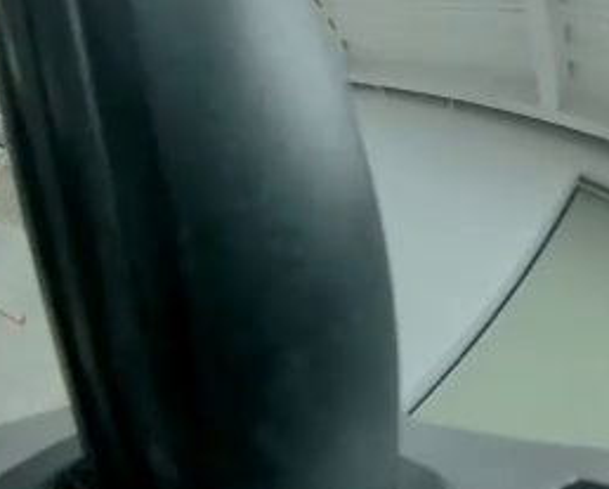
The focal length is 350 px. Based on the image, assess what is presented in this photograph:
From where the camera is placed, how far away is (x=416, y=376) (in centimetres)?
177.7

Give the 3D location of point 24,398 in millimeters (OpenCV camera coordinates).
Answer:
(-1015, 619, 1023)

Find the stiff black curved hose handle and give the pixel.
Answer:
(175, 187)

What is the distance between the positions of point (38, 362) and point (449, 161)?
2.588 m

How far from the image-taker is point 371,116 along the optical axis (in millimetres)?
2926

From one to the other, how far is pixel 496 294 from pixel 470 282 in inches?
5.72

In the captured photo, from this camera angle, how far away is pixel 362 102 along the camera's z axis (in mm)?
3079

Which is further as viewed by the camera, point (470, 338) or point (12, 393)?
point (470, 338)

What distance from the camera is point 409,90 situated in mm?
2842

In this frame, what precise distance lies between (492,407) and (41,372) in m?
2.091

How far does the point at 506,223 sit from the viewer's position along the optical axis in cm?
194.6

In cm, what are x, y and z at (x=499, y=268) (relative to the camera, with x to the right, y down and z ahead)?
(101.6, 12.8, 185.2)

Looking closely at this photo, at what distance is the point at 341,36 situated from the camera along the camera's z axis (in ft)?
9.825

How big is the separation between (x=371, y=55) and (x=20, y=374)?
11.076 ft

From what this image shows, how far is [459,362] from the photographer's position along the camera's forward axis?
73.79 inches

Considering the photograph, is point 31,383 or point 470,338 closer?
point 31,383

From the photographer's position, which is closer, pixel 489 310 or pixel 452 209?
pixel 489 310

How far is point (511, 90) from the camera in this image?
84.38 inches
